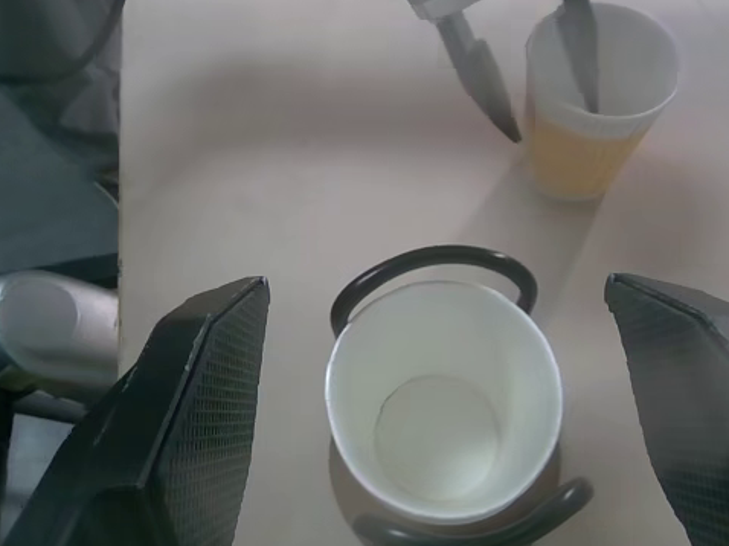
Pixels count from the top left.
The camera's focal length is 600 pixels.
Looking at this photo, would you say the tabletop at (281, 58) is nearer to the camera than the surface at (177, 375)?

no

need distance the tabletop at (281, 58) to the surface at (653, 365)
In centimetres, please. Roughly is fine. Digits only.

35

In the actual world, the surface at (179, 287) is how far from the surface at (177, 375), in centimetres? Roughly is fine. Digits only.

27

